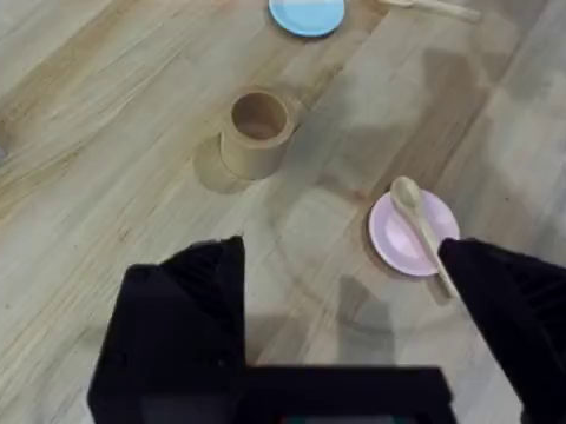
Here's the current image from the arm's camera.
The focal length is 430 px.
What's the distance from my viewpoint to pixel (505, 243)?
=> 40.4 centimeters
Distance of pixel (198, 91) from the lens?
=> 40.5 centimeters
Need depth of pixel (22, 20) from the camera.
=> 39.9 centimeters
